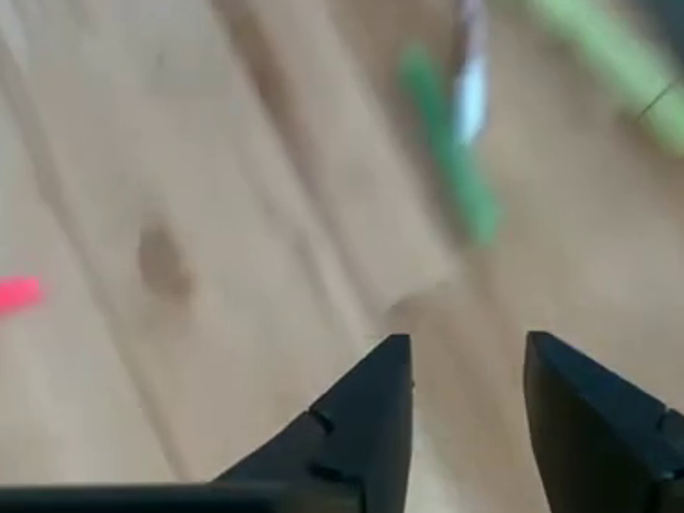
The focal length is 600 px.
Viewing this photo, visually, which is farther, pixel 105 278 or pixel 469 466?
pixel 105 278

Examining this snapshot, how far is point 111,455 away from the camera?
0.831 feet

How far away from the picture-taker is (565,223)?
24.5 centimetres

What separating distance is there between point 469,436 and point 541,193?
0.349 ft

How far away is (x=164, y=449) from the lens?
0.25 meters

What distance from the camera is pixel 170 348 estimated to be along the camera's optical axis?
25.6 centimetres

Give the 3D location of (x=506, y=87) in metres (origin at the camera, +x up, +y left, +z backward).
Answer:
(0.075, -0.073, -0.255)

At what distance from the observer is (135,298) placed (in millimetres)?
261

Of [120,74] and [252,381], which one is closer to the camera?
[252,381]

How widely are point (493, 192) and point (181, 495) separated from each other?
0.23 meters

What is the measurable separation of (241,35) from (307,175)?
7.1cm

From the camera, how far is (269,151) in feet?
0.86

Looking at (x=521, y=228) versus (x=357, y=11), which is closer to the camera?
(x=521, y=228)

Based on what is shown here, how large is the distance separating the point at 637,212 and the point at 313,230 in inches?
5.47

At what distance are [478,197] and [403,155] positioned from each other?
0.04 m

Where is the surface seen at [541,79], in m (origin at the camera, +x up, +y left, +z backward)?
(0.078, -0.088, -0.254)

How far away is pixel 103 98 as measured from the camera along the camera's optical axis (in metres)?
0.27

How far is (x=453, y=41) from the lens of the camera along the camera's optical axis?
0.26 metres

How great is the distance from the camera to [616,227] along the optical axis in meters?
0.24

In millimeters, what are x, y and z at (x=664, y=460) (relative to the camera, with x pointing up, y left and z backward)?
(-21, -33, -57)

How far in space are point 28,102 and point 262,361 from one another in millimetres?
154
